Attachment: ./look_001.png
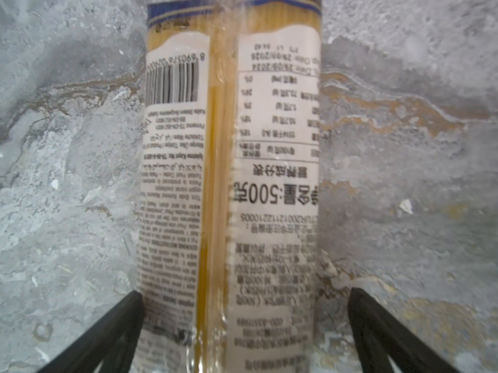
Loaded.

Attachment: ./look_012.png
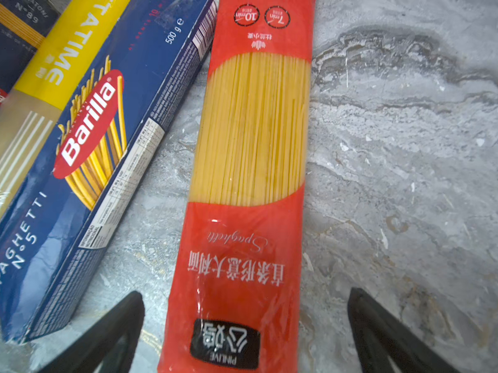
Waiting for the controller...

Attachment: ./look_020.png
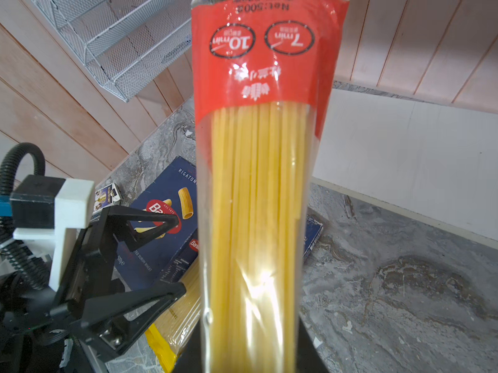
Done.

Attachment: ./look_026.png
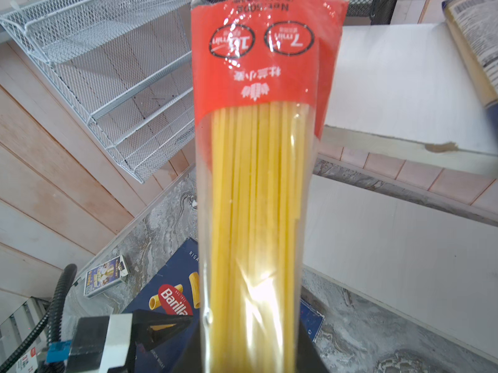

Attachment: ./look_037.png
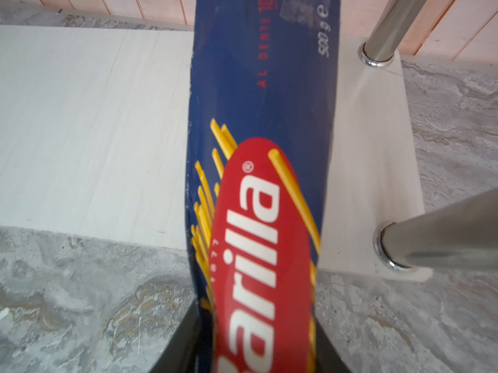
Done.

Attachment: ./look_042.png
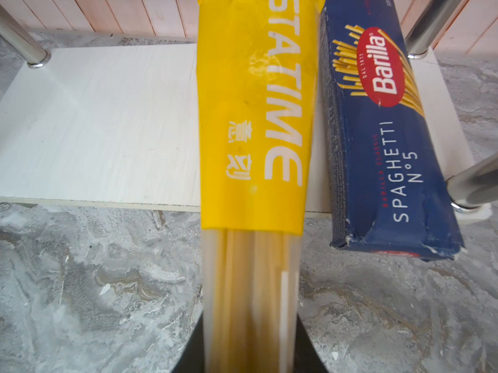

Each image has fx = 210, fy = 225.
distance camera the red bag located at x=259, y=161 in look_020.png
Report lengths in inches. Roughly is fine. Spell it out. three inches
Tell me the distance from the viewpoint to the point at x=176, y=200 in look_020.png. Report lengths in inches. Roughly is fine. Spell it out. fourteen inches
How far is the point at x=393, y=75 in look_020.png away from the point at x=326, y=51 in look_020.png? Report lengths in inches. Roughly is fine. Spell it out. twenty-one inches
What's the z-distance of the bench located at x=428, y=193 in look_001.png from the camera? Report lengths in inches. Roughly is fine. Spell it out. four inches
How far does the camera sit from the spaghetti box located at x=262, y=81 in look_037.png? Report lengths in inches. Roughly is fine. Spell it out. three inches
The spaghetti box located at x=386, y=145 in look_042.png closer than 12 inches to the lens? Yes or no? yes
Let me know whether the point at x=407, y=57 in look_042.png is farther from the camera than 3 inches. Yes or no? yes
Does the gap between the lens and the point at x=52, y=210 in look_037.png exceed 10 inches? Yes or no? no
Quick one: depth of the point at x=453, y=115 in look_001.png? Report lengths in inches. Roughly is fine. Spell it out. four inches
